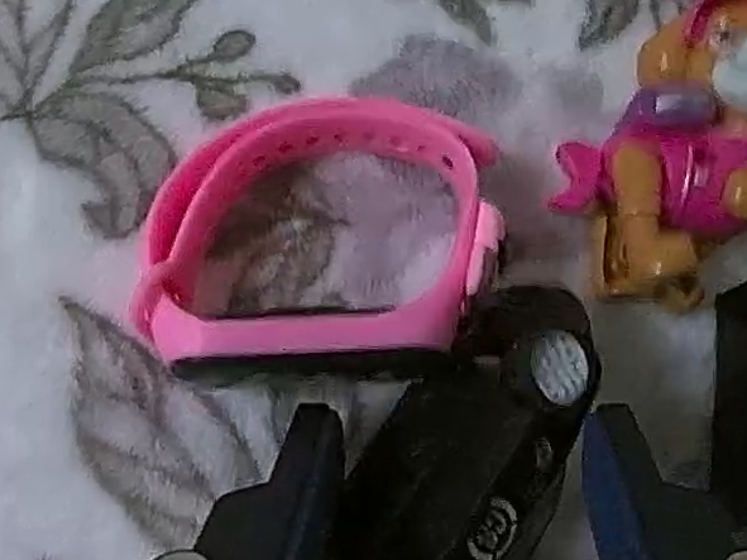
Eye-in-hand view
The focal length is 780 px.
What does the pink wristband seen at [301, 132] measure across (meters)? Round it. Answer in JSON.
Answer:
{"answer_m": 0.06}
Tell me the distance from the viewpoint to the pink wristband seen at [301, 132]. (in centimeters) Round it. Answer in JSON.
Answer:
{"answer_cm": 14}
